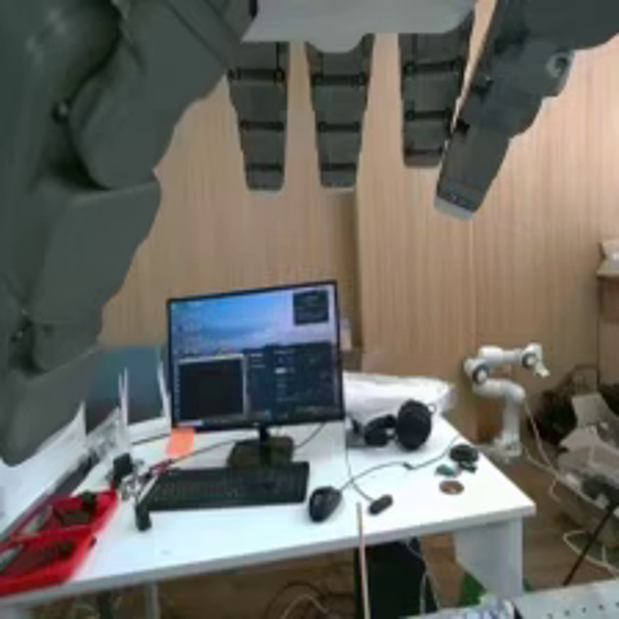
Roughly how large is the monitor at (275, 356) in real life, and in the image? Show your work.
Real size ~ 53.9 cm
Edge pixels: (169, 363), (337, 353)
Size in the image = sqrt((337 - 169)**2 + (363 - 353)**2) = 168 px
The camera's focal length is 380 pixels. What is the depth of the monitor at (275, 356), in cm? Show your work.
Depth = focal length * real size / size in the image = 380 * 53.9 / 168 = 121.9 cm
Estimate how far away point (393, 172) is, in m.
2.71
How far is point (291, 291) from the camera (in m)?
1.20
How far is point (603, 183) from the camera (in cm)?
296.4
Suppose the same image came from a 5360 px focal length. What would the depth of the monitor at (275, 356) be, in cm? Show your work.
Depth = focal length * real size / size in the image = 5360 * 53.9 / 168 = 1719.7 cm
